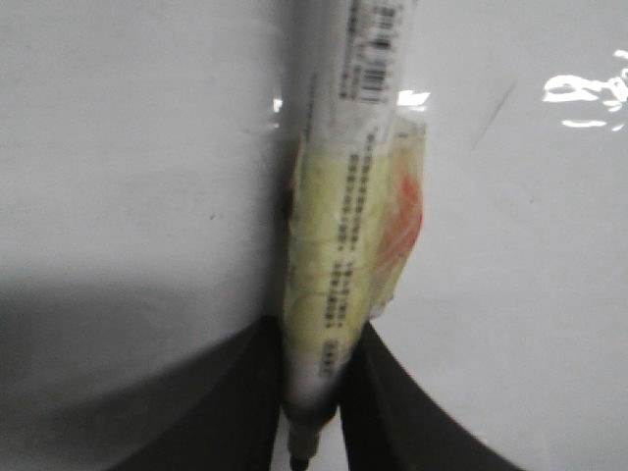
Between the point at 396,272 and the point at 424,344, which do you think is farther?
the point at 424,344

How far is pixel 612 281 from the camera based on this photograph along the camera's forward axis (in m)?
0.133

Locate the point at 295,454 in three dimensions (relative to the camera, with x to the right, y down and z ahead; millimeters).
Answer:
(-4, 52, 107)

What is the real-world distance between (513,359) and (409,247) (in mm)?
57

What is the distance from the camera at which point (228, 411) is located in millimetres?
75

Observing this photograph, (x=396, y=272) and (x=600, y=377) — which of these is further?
(x=600, y=377)

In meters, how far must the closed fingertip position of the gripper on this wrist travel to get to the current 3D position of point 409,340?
0.028

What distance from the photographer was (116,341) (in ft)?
0.374

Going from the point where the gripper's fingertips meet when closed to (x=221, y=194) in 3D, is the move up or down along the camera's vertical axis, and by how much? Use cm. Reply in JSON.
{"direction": "up", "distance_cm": 3.8}

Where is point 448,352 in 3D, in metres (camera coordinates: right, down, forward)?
(0.036, 0.037, 0.132)

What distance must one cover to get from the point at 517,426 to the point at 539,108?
93mm

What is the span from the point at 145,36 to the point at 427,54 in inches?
2.28

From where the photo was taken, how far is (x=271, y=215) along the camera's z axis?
0.109 metres

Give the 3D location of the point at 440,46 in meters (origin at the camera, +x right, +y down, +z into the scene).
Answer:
(0.027, -0.036, 0.104)

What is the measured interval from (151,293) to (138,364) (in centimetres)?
1.8

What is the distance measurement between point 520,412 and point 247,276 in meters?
0.092

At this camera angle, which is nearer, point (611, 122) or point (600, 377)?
point (611, 122)

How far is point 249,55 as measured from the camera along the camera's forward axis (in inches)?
3.84

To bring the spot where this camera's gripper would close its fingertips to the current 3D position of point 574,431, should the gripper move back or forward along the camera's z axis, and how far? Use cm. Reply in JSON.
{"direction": "forward", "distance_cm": 3.3}

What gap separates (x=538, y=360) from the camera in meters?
0.137

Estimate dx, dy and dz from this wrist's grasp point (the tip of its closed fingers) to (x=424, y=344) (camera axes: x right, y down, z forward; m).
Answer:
(0.030, 0.001, 0.013)

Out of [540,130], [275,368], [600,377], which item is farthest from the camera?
[600,377]

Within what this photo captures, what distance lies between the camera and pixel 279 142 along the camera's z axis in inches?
4.04

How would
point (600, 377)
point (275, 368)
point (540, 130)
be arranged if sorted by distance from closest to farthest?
point (275, 368), point (540, 130), point (600, 377)

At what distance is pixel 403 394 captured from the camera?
81 millimetres

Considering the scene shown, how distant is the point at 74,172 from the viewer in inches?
4.01

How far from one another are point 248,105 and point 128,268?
1.82 inches
